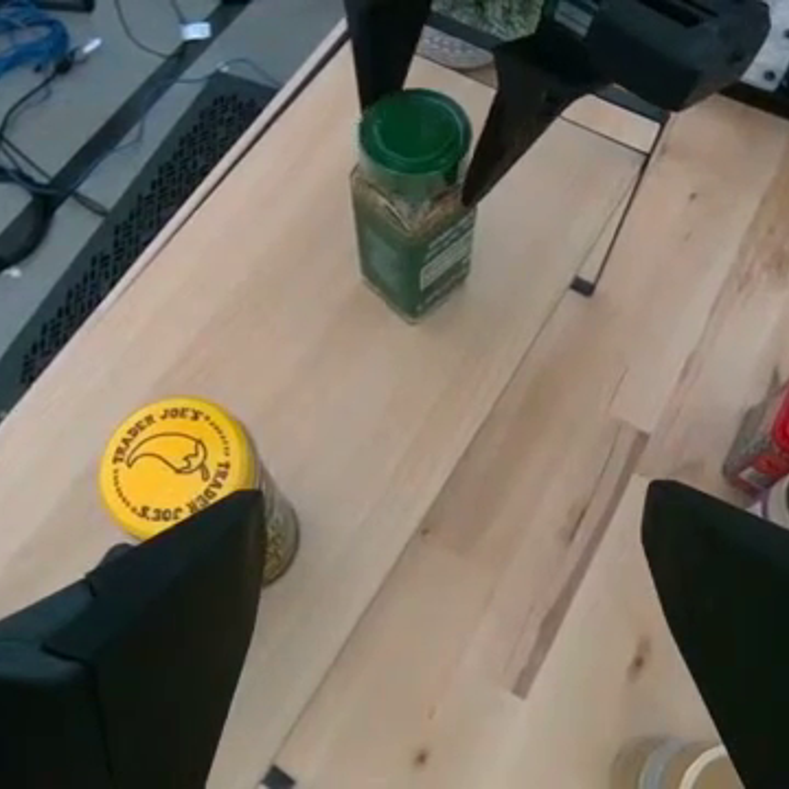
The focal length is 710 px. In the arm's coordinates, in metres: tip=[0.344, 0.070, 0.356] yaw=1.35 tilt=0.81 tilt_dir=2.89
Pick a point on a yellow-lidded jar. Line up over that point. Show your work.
Yellow-lidded jar: at (178, 456)
Where the gripper would land: (397, 697)
Error right in the picture ≈ -0.074 m
Error up in the picture ≈ 0.052 m
Picture right, in the arm's axes = (cos(yaw), sin(yaw)) = (cos(1.35), sin(1.35)) = (0.219, 0.976)
Picture up, in the arm's axes = (-sin(yaw), cos(yaw)) = (-0.976, 0.219)
Move = error right × picture right + error up × picture up = -0.074 × (0.219, 0.976) + 0.052 × (-0.976, 0.219) = (-0.067, -0.061) m
Goal = tip + move = (0.344, 0.070) + (-0.067, -0.061) = (0.277, 0.009) m
Length of the move = √((-0.067)² + (-0.061)²) = 0.091 m
Lined up already (within 0.02 m)? 0.091 ≥ 0.02, so no
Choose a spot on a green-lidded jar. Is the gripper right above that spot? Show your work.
Green-lidded jar: at (413, 132)
Where the gripper would land: (397, 697)
Error right in the picture ≈ 0.001 m
Error up in the picture ≈ 0.183 m
Picture right, in the arm's axes = (cos(yaw), sin(yaw)) = (cos(1.35), sin(1.35)) = (0.219, 0.976)
Picture up, in the arm's axes = (-sin(yaw), cos(yaw)) = (-0.976, 0.219)
Move = error right × picture right + error up × picture up = 0.001 × (0.219, 0.976) + 0.183 × (-0.976, 0.219) = (-0.178, 0.041) m
Goal = tip + move = (0.344, 0.070) + (-0.178, 0.041) = (0.166, 0.111) m
Length of the move = √((-0.178)² + 0.041²) = 0.183 m
Lined up (within 0.02 m)? 0.183 ≥ 0.02, so no
